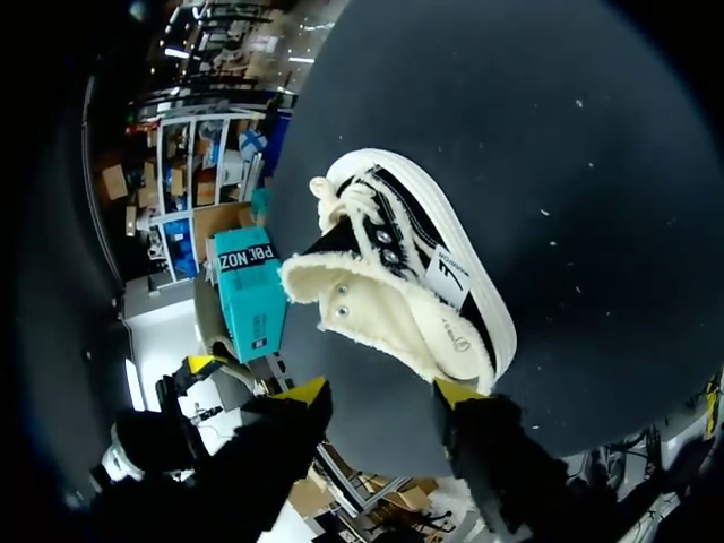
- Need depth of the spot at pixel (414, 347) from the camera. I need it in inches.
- Its depth is about 7.5 inches.
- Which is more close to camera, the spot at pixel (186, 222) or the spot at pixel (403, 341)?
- The closer one is the spot at pixel (403, 341).
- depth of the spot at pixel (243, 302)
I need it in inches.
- I'd estimate 17.4 inches.
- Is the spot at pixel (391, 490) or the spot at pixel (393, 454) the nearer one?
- The spot at pixel (393, 454) is closer to the camera.
